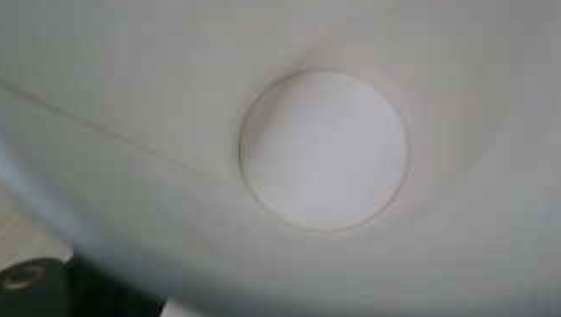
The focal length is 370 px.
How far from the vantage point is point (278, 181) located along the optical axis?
0.125m

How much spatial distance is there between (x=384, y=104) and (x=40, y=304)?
0.113 metres

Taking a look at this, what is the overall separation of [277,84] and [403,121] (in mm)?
48

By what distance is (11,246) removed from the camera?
137 millimetres

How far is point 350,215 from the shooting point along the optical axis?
12.1 cm

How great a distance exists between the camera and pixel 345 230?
0.117m

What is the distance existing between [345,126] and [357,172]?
0.017m

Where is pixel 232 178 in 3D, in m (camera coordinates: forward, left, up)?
(0.121, 0.015, -0.006)

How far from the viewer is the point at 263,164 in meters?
0.128

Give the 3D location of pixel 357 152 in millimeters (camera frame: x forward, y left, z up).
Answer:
(129, -27, 2)

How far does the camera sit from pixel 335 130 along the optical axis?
0.130 metres

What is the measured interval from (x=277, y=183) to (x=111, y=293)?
6.7cm

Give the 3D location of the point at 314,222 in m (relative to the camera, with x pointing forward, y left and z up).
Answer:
(0.118, -0.011, -0.020)

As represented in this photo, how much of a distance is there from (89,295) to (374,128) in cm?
9.8

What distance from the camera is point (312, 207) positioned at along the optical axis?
0.123 meters

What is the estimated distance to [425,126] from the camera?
0.397 ft

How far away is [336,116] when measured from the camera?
0.434ft
